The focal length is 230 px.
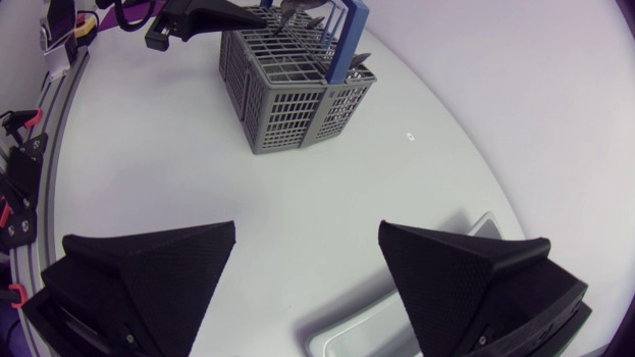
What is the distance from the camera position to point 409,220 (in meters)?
0.324

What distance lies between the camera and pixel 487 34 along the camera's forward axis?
1.306 feet

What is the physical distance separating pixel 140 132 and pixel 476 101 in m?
0.751

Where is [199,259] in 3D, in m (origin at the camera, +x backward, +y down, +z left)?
(-0.069, 0.029, 0.040)

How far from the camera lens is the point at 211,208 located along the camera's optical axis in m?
0.239

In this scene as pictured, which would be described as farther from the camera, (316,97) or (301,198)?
(301,198)

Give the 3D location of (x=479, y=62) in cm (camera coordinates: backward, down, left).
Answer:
(-45.6, -30.6, -44.5)

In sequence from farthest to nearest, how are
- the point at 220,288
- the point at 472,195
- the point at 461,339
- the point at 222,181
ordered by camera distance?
the point at 472,195 > the point at 222,181 > the point at 220,288 > the point at 461,339

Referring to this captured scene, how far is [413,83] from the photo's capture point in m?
0.585

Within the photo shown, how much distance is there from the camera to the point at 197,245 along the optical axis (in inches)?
2.70

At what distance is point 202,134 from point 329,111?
172 mm

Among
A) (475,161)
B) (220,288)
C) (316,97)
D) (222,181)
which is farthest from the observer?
(475,161)

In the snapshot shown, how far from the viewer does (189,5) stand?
0.434 feet

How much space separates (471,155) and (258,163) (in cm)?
51.7

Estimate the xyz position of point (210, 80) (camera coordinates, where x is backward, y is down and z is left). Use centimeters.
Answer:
(-33.8, -16.6, 18.1)

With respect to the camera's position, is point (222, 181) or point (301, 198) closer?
point (222, 181)

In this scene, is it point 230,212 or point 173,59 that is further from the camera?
point 173,59

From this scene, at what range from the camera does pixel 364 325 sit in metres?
0.223

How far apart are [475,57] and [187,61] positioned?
2.293 ft

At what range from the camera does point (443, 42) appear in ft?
1.709

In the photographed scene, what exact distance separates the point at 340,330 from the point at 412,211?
8.46 inches

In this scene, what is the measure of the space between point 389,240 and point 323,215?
0.637 feet

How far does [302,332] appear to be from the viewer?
20.3cm
